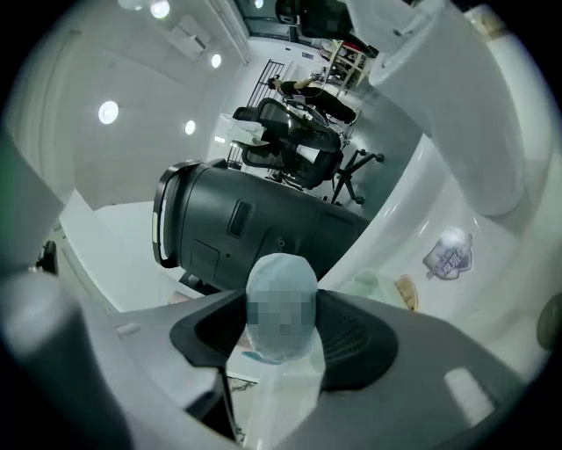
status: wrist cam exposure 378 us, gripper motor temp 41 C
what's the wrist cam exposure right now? 378 us
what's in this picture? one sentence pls A fisheye view past two dark gripper fingertips with a pale, partly pixelated object between them, with glossy white surfaces, a big dark grey case-like object and black office chairs behind.
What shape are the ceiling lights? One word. Round
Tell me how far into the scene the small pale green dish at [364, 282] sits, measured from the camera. 11.6 centimetres
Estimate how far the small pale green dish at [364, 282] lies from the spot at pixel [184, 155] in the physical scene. 633.2 centimetres
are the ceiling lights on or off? They're on
